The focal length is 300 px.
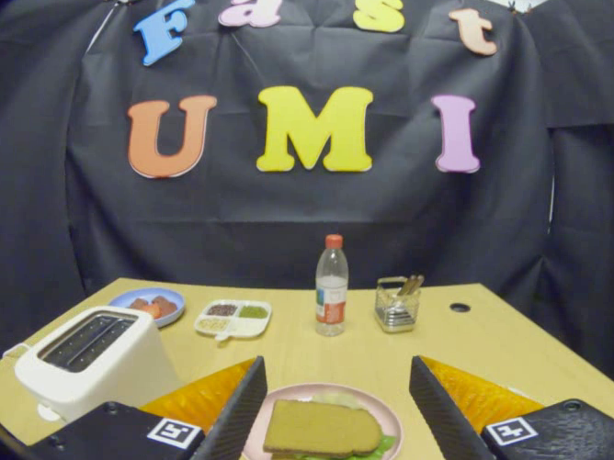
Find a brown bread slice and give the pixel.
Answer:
(323,429)

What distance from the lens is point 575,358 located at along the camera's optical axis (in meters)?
0.320

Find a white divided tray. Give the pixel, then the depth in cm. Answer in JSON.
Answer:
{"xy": [233, 319], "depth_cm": 62.0}

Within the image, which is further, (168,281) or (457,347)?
(168,281)

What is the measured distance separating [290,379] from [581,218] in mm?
987

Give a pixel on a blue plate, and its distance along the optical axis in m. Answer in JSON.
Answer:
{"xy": [150, 305], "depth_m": 0.621}

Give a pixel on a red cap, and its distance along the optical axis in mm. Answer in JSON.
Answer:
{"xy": [335, 241], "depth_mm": 536}

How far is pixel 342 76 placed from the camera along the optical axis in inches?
32.46

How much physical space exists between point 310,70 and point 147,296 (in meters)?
0.905

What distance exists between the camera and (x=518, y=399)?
0.234ft

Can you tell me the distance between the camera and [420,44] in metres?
0.777

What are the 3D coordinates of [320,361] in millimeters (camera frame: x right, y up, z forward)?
(17, -269, 482)

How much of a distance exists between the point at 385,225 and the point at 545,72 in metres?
0.965

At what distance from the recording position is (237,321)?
1.990 feet

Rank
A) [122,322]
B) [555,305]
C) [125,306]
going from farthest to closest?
[555,305] → [125,306] → [122,322]

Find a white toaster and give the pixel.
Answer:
(95,360)

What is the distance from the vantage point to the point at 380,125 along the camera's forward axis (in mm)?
852

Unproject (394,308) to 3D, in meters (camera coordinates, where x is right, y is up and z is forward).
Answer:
(0.169, -0.177, 0.547)

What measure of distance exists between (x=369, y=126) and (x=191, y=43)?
2.488 ft

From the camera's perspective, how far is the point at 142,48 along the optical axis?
2.608 ft

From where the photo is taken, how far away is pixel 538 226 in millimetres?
812

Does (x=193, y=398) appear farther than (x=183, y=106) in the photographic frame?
No

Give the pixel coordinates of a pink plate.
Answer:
[384,423]
